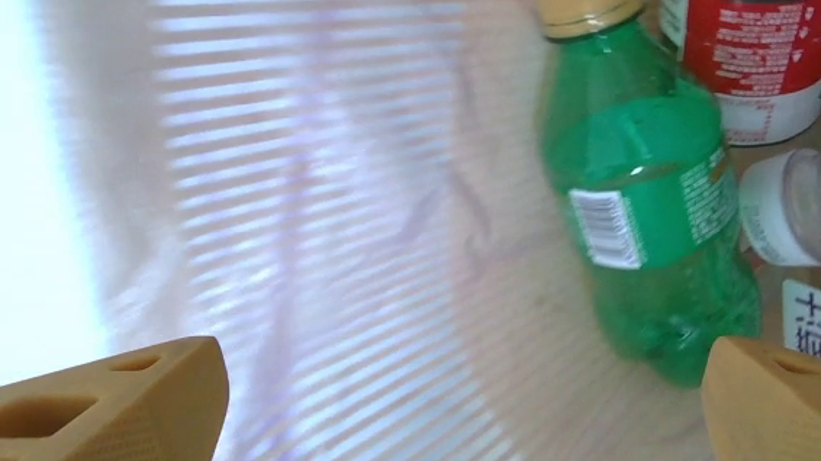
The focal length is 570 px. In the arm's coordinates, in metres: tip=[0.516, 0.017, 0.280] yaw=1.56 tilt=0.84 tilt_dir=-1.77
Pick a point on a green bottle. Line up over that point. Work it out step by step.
Green bottle: pixel (646, 221)
Where the gripper would land: (794, 169)
Gap right in the picture ≈ -0.024 m
Gap up in the picture ≈ -0.012 m
Picture right, in the arm's axes = (cos(yaw), sin(yaw)) = (cos(1.56), sin(1.56)) = (0.011, 1.000)
Picture up, in the arm's axes = (-sin(yaw), cos(yaw)) = (-1.000, 0.011)
Move = gap right * picture right + gap up * picture up = -0.024 * (0.011, 1.000) + (-0.012) * (-1.000, 0.011) = (0.012, -0.024) m
New position = tip + move = (0.516, 0.017) + (0.012, -0.024) = (0.528, -0.007) m
Length of the move = sqrt(0.012^2 + (-0.024)^2) = 0.027 m
Already lined up (within 0.02 m)? 0.027 >= 0.02, so no
